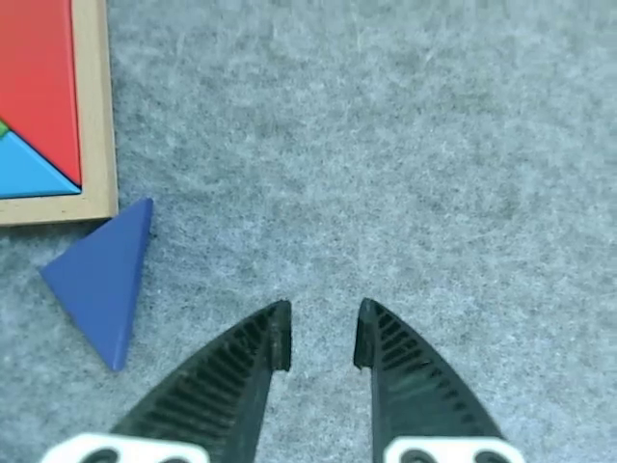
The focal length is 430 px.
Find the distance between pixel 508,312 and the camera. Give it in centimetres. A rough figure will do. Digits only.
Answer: 18
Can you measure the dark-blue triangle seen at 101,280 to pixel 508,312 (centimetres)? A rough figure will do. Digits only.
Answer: 16
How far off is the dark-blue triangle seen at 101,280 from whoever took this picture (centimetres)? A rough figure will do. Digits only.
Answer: 16
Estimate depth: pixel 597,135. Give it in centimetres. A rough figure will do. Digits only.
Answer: 18
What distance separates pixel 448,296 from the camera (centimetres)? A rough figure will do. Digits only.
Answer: 17
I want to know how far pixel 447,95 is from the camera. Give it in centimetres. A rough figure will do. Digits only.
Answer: 18
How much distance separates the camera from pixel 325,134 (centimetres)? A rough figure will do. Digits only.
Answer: 18
